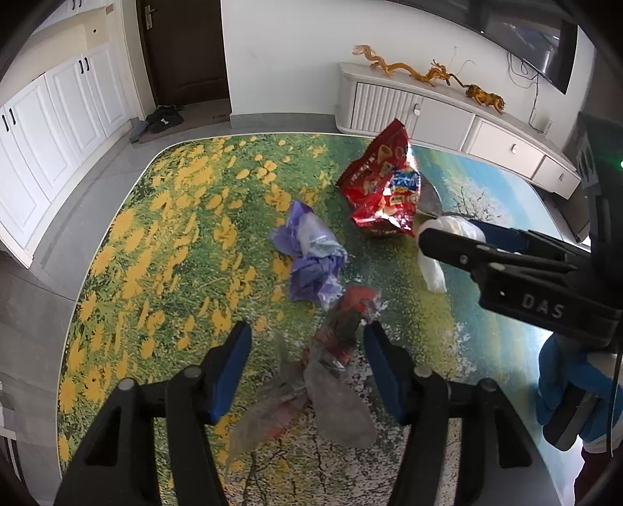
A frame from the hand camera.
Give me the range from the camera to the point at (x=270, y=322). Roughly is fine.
about 6 in
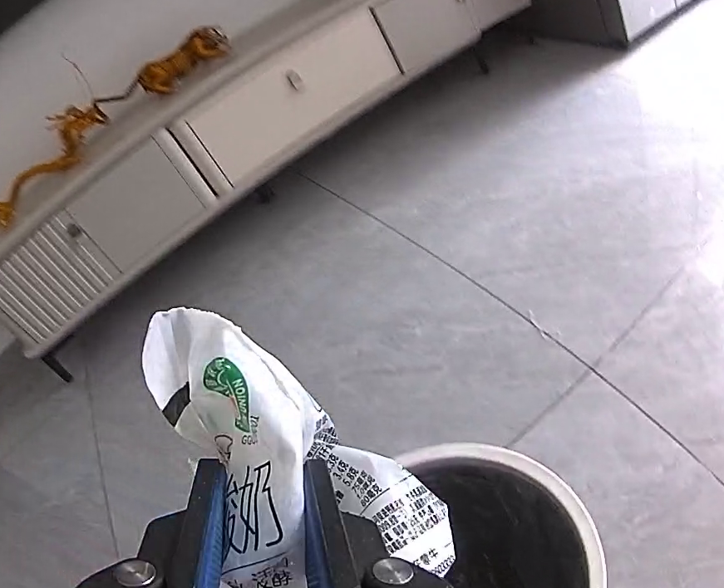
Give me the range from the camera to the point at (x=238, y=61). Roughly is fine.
about 43 in
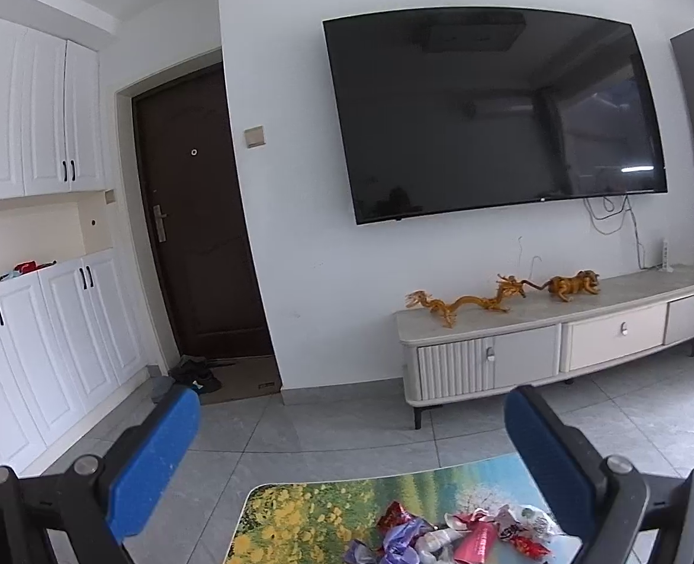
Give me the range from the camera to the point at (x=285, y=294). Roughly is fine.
about 64 in
